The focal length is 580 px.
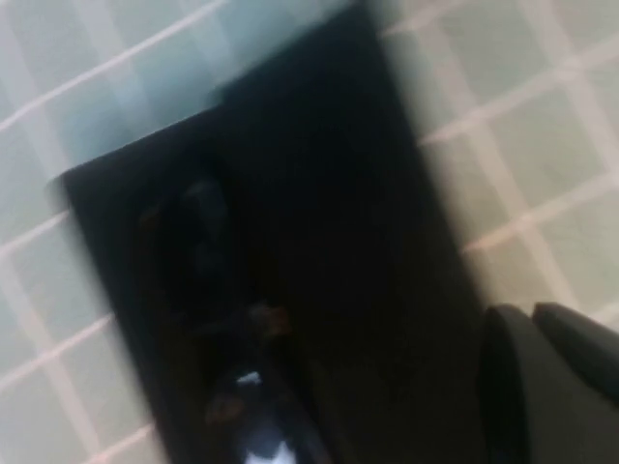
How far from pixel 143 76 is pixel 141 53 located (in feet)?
0.034

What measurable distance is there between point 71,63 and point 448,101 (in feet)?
0.548

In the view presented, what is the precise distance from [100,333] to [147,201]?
63 millimetres

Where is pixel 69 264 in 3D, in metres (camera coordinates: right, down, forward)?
(-0.101, 0.008, 0.250)

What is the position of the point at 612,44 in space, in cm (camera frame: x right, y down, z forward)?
(13.3, -8.7, 25.8)

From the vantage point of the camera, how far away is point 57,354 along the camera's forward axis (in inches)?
9.70

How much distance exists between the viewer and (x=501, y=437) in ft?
0.240

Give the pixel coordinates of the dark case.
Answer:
(291,290)

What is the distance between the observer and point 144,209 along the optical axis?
8.72 inches

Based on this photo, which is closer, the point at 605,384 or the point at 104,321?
the point at 605,384

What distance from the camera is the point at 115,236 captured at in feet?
0.727

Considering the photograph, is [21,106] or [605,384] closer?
[605,384]

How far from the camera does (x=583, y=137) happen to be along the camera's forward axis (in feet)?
0.840

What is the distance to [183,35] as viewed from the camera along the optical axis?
25.3 centimetres

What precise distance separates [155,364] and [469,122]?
169mm

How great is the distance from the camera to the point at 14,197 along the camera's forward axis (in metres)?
0.255

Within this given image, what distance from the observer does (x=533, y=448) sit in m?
0.068
